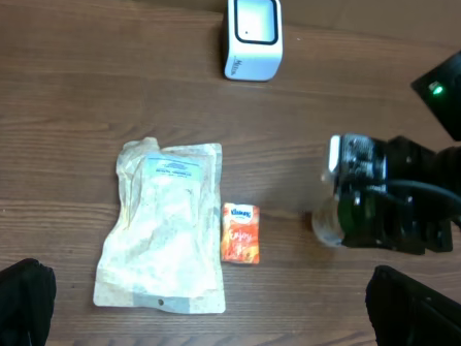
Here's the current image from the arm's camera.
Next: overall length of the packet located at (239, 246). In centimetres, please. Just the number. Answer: 7.4
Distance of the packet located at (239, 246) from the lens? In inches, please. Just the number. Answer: 17.0
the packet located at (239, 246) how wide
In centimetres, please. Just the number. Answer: 4.7
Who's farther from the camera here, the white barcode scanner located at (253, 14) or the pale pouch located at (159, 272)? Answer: white barcode scanner
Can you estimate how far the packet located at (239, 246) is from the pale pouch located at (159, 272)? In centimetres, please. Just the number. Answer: 10.6
